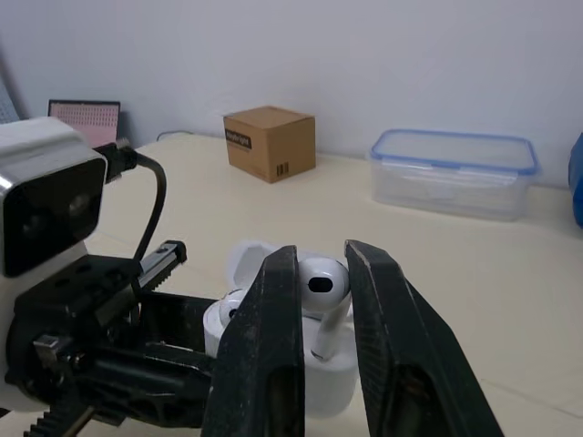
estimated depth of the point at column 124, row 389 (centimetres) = 11.7
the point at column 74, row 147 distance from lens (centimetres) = 14.1
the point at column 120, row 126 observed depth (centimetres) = 108.0
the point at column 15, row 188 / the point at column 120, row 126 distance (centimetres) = 108.8
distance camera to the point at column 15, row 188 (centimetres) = 11.7
